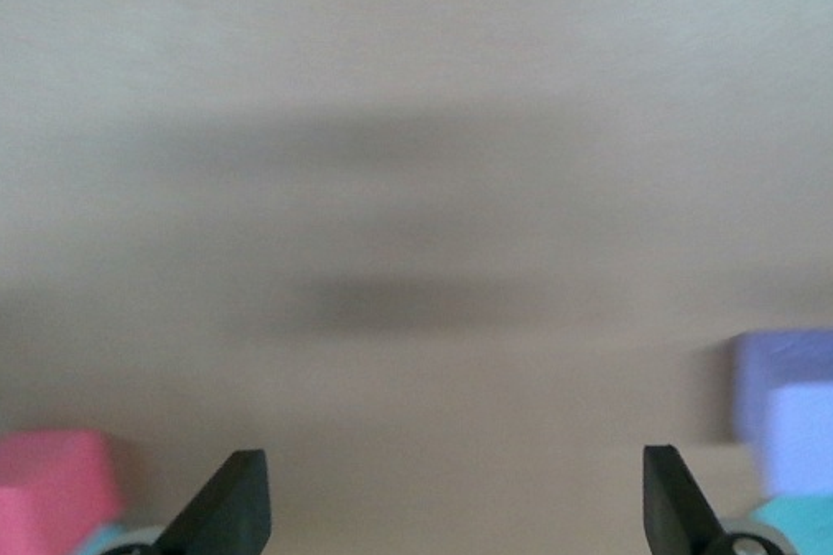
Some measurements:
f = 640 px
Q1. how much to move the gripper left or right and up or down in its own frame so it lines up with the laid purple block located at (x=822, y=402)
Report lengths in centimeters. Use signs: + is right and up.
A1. (16.0, -3.7)

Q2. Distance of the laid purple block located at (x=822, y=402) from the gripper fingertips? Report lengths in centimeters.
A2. 20.4

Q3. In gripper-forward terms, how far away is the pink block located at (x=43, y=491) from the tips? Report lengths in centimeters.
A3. 17.5

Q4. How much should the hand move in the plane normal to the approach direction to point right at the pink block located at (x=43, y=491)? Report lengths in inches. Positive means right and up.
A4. (-9.4, -4.3)

